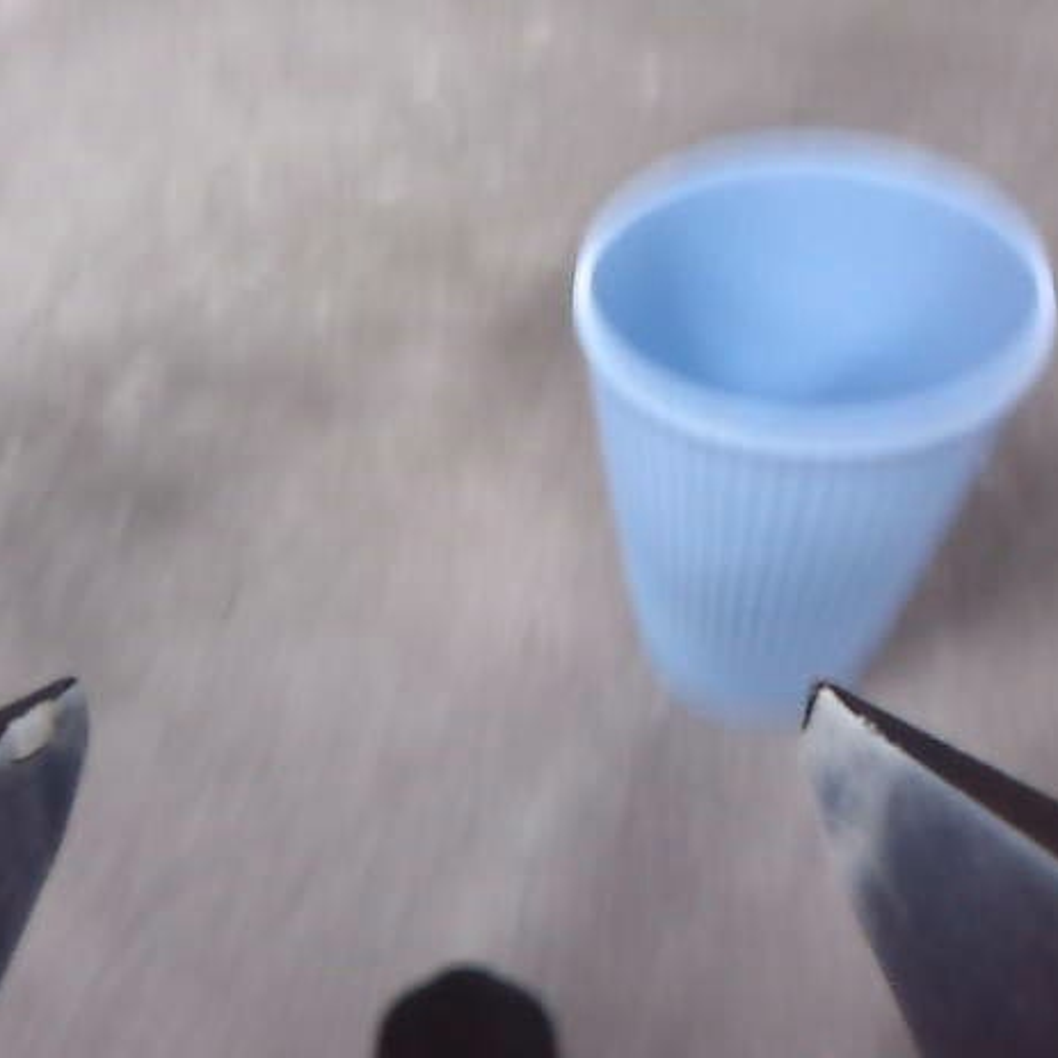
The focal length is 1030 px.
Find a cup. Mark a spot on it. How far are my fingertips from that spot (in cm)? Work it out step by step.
Where the fingertips would meet: pixel (449, 704), depth ~ 13.4 cm
Cup: pixel (814, 314), depth ~ 23.0 cm
Forward = object depth - fingertip depth = 23.0 - 13.4 = 9.6 cm
Right of the fingertips ~ 8.1 cm
Down from the fingertips ~ -6.9 cm
Straight-line distance = sqrt(forward**2 + right**2 + down**2) = sqrt(9.6**2 + 8.1**2 + (-6.9)**2) = 14.3 cm
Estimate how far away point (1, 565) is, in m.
0.312
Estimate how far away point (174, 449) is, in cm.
33.7
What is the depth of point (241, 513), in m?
0.315
